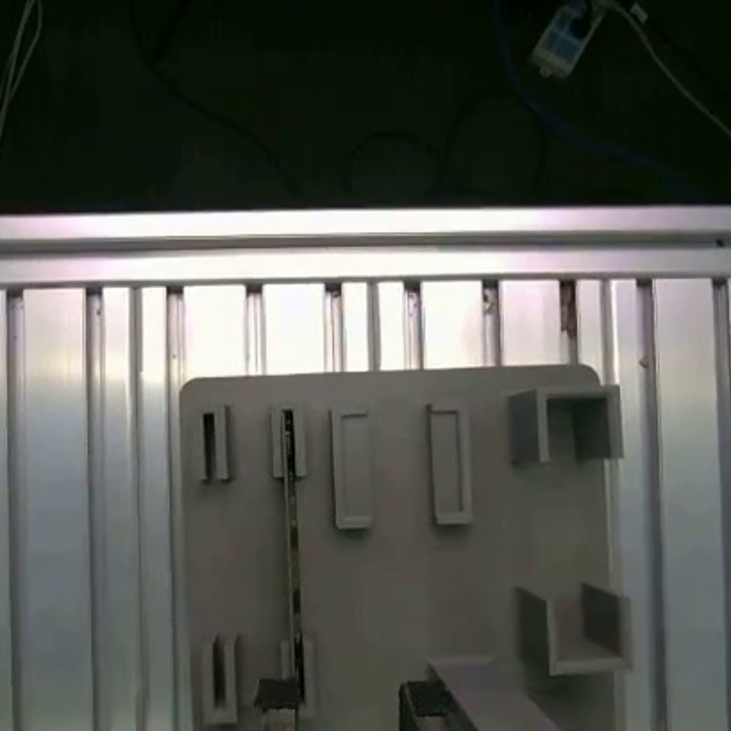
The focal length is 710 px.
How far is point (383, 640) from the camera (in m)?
0.34
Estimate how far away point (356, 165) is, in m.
1.19
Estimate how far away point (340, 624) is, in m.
0.34
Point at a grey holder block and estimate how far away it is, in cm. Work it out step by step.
Position in the image: (572, 635)
Opposite edges: (519, 633), (628, 625)
Size in the image = sqrt((628 - 519)^2 + (633 - 625)^2) = 109 px
Actual size ≈ 4.9 cm
Depth = focal length * actual size / size in the image = 710 * 4.9 / 109 = 31.9 cm
